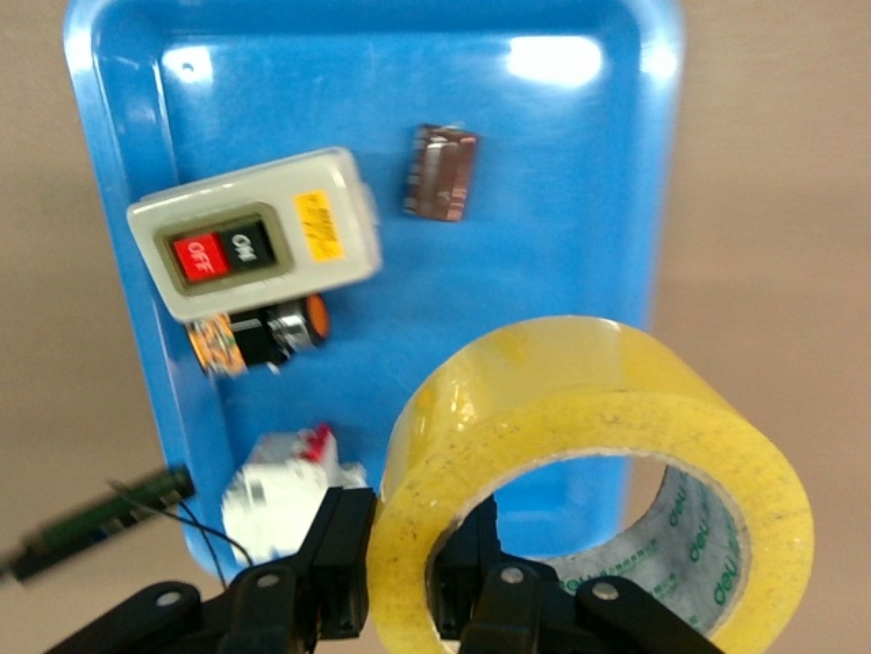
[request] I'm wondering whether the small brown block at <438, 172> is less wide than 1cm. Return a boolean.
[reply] False
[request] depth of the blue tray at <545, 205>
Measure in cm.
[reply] 27.6cm.
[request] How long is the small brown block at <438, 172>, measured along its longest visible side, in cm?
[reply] 4.4cm.
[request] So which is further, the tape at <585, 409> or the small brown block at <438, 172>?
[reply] The small brown block.
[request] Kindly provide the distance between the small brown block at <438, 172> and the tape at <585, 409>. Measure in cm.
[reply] 16.9cm.
